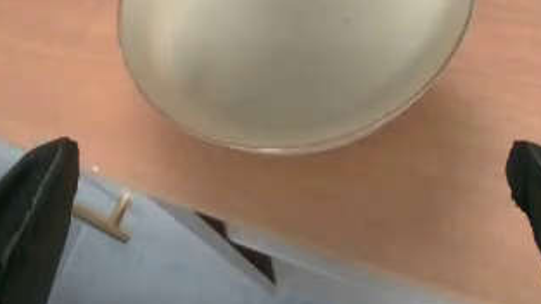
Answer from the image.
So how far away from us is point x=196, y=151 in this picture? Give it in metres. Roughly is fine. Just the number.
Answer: 0.24
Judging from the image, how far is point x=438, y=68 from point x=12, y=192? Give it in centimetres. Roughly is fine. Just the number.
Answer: 16
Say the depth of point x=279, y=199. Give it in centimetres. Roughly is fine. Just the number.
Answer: 23
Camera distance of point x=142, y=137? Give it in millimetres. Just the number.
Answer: 250
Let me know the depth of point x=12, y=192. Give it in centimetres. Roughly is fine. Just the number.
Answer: 10
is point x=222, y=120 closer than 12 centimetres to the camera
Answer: no
